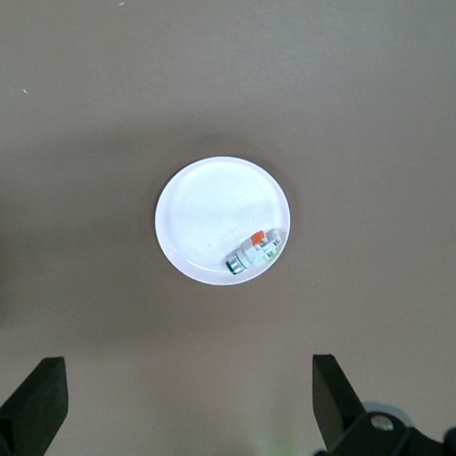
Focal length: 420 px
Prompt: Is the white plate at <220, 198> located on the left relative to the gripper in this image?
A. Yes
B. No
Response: B

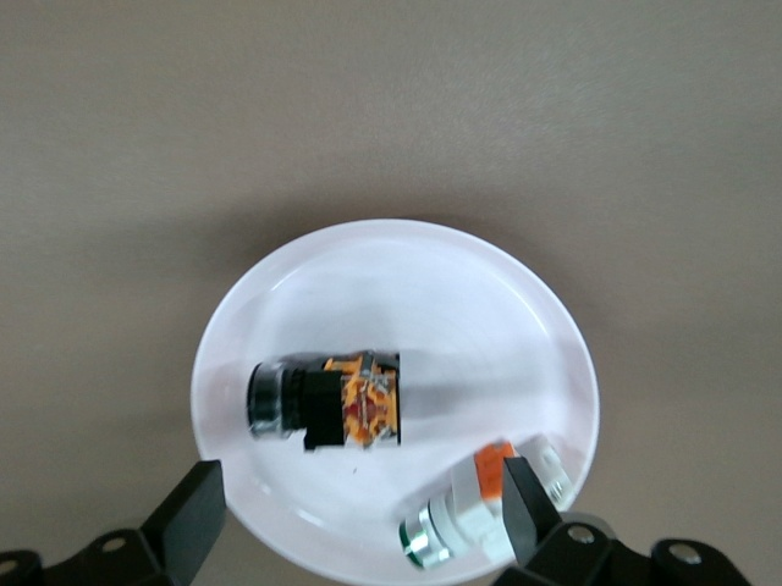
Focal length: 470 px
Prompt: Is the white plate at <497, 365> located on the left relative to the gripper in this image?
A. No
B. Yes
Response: A

